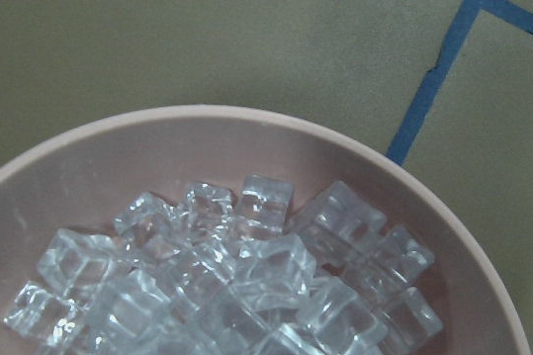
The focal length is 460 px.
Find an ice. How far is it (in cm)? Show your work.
Location: (411, 321)
Endpoints: (387, 335), (429, 305)
Apparent span = √((429 - 387)² + (335 - 305)²) = 52 px
Real span ≈ 2.0 cm
Depth = focal length · real span / apparent span = 460 · 2.0 / 52 = 17.7 cm
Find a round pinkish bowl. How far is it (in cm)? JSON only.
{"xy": [77, 178], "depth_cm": 15.2}
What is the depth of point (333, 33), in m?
0.234
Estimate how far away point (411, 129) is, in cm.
23.5
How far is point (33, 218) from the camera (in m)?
0.157
